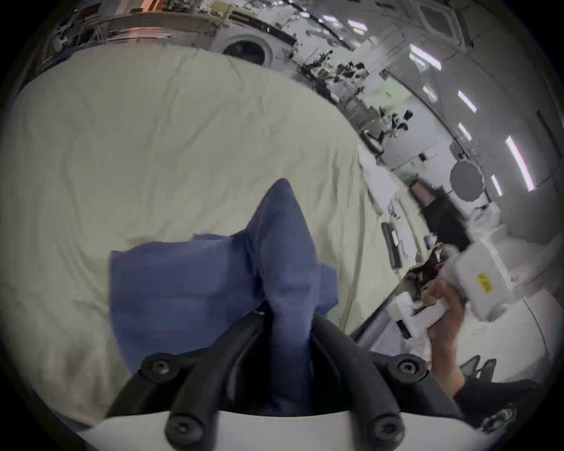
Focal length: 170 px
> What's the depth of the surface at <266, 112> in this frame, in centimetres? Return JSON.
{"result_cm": 37.4}
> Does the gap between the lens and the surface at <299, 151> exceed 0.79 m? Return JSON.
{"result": false}
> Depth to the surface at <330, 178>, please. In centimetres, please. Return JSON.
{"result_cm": 40.6}
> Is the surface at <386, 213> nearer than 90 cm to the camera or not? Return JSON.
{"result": true}
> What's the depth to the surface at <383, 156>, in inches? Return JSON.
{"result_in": 153.0}
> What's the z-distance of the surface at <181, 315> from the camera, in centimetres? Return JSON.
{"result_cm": 11.0}
